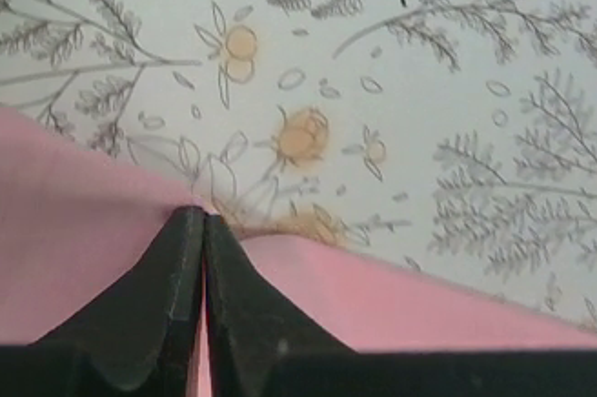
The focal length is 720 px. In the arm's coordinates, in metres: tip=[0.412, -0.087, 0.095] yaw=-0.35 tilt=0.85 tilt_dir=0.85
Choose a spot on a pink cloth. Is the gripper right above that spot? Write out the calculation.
Pink cloth: at (48, 219)
Where the gripper would land: (114, 181)
Offset right in the image ~ -0.019 m
Offset up in the image ~ -0.010 m
Image right, in the arm's axes = (cos(yaw), sin(yaw)) = (cos(-0.35), sin(-0.35)) = (0.939, -0.343)
Image up, in the arm's axes = (-sin(yaw), cos(yaw)) = (0.343, 0.939)
Move = offset right * image right + offset up * image up = -0.019 * (0.939, -0.343) + (-0.010) * (0.343, 0.939) = (-0.021, -0.003) m
Goal = tip + move = (0.412, -0.087) + (-0.021, -0.003) = (0.391, -0.090) m
Distance to move = sqrt((-0.021)**2 + (-0.003)**2) = 0.021 m
Lined up (within 0.02 m)? 0.021 >= 0.02, so no
